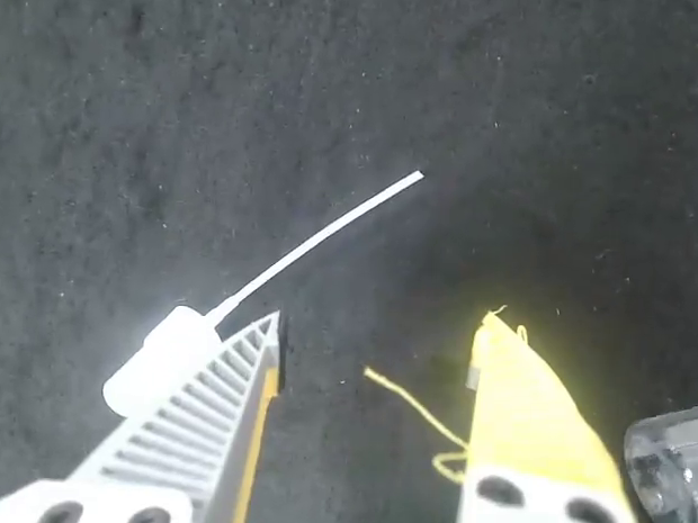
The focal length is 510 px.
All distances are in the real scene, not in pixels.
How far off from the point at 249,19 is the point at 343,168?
0.07 m

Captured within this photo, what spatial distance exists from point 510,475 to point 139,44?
0.628 feet

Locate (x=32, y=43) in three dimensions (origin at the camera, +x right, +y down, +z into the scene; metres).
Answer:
(-0.121, -0.084, 0.192)

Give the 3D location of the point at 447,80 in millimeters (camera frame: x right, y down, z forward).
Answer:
(37, -68, 191)

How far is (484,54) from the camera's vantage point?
0.625ft

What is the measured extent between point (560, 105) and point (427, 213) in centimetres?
6.3

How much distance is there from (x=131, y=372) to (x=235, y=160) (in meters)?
0.09

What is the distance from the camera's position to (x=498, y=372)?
108 mm

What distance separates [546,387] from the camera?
0.10 m

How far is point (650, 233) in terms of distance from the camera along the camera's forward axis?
19.6cm

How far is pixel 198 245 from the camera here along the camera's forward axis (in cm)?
19.7

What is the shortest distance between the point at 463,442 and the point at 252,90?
157mm

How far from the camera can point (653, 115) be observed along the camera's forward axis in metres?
0.19

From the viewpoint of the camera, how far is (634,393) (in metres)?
0.20

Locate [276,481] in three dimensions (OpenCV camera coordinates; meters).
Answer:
(-0.029, 0.087, 0.202)

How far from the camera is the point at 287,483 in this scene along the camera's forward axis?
20.2cm

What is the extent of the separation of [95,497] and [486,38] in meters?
0.19

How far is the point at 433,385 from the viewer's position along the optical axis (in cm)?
20.0
